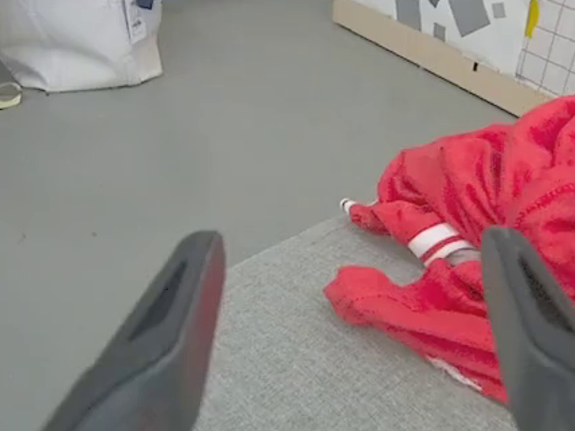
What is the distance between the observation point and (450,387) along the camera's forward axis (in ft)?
0.886

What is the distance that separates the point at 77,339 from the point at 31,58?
0.677 meters

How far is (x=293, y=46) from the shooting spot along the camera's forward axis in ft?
5.063

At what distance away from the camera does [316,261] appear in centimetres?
34.7

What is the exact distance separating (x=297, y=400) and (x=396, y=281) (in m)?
0.085

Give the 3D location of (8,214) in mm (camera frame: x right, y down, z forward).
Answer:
(-412, -4, 991)

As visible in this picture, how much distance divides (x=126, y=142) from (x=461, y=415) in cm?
100.0

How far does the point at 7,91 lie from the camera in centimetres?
130.1

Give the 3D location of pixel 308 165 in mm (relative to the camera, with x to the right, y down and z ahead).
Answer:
(34, -87, 1117)

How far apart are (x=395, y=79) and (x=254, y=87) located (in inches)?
11.95

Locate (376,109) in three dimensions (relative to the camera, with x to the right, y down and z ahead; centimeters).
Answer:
(17.6, -21.5, 129.7)

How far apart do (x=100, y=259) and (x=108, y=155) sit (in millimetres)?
275

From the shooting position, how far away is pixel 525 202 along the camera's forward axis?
0.893ft

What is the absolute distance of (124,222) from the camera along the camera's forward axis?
3.222 ft

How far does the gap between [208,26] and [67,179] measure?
0.716m

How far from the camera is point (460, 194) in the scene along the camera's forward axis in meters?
0.314

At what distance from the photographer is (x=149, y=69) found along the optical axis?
1336 millimetres

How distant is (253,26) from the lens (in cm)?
164.3

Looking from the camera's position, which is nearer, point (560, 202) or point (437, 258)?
point (560, 202)
